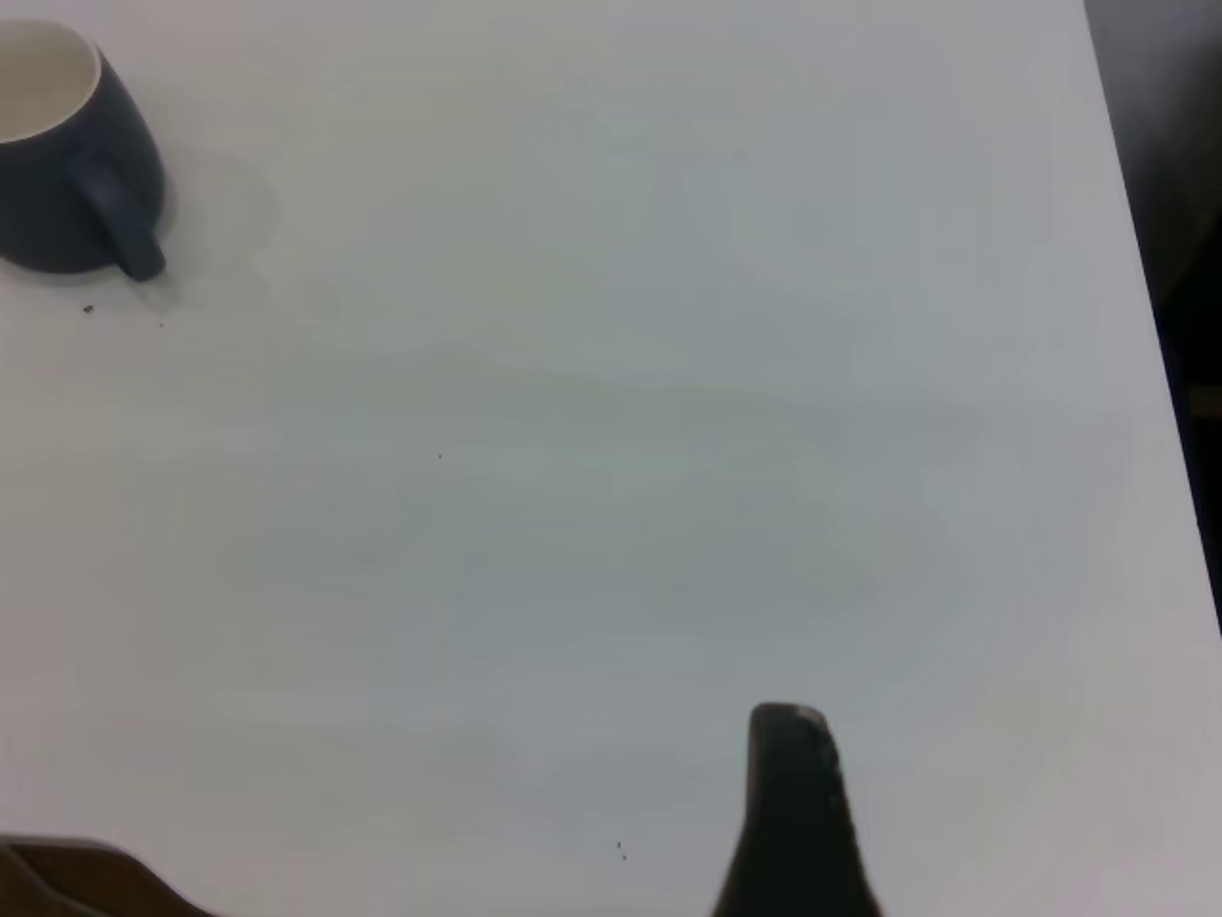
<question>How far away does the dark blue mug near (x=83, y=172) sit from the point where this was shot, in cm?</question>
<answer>50.3 cm</answer>
